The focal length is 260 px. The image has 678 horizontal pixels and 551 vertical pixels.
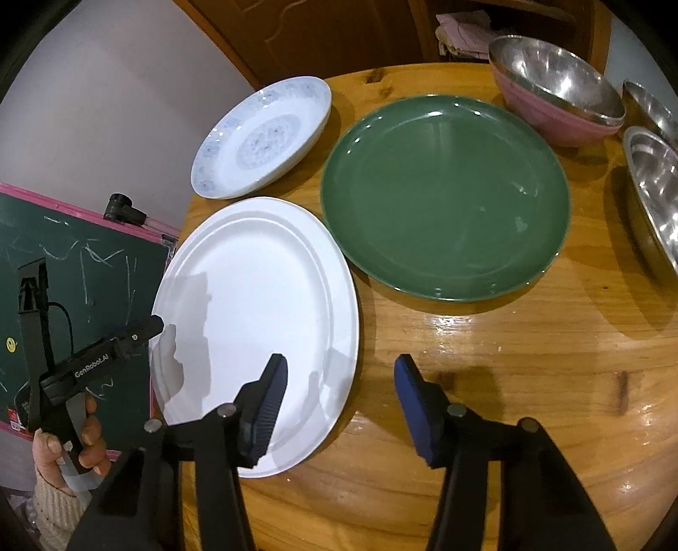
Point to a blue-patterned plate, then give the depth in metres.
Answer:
[263, 139], 0.255 metres

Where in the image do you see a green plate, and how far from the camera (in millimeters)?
(442, 194), 162 millimeters

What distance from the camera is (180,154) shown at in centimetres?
77.2

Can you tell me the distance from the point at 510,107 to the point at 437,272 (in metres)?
0.157

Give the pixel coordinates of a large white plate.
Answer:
[255, 280]

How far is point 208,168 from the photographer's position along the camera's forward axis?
26.0 centimetres

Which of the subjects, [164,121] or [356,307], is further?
[164,121]

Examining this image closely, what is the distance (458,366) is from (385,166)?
14.7 centimetres

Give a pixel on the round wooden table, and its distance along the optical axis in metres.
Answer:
(510, 361), 0.122 metres

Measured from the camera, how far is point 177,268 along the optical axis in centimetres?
23.3

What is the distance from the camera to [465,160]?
16.1 cm

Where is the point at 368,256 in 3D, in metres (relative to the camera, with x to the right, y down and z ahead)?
(0.018, -0.012, 0.161)

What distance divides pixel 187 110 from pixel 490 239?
1.124 m

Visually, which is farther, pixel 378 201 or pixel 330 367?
pixel 378 201

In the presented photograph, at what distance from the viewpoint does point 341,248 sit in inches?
6.35

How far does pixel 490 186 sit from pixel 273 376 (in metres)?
0.172

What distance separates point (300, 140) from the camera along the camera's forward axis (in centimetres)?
22.9

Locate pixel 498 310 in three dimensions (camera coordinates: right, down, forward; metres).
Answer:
(0.095, 0.019, 0.134)

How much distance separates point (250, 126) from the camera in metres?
0.275

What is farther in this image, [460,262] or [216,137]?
[216,137]

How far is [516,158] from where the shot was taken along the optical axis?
0.142 metres
